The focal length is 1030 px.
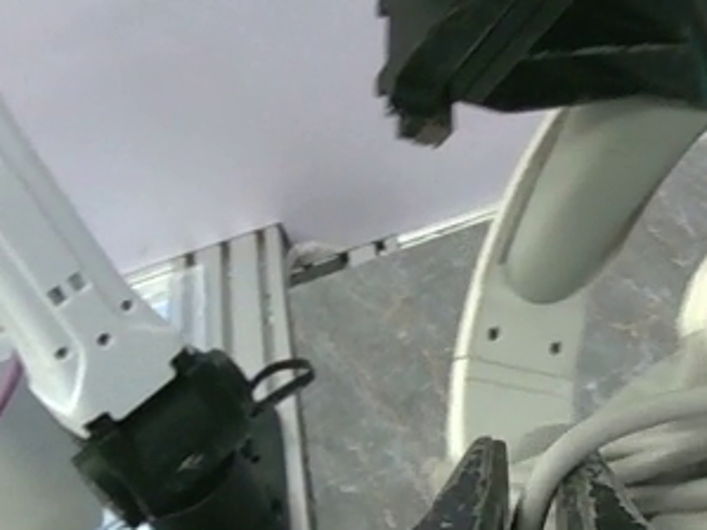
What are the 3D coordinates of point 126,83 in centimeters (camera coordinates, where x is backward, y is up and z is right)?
(-78.3, 12.8, -15.7)

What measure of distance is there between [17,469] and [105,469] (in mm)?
248

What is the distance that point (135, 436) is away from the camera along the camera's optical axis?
505mm

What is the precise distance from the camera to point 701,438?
0.149m

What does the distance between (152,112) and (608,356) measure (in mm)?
387

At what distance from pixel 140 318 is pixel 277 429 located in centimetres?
20.0

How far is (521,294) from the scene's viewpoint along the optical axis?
28.7cm

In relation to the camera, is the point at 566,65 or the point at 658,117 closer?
the point at 566,65

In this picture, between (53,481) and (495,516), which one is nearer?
(495,516)

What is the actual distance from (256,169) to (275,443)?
256mm

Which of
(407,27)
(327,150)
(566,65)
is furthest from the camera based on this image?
(327,150)

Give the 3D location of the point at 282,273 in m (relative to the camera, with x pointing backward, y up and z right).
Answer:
(-0.808, -0.008, -0.051)

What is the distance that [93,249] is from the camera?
18.82 inches

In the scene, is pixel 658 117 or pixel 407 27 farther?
pixel 658 117

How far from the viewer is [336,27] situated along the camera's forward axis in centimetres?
76.8

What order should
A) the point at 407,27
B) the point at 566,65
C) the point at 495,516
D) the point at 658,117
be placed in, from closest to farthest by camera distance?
the point at 495,516
the point at 407,27
the point at 566,65
the point at 658,117

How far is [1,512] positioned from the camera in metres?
0.704

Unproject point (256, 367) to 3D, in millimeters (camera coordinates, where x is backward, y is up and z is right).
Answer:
(-729, -72, -64)

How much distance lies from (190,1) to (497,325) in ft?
1.728

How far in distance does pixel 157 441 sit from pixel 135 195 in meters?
0.365

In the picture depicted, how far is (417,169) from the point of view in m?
0.839

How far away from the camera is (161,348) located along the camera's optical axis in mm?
503

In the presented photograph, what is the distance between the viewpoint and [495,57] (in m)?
0.219
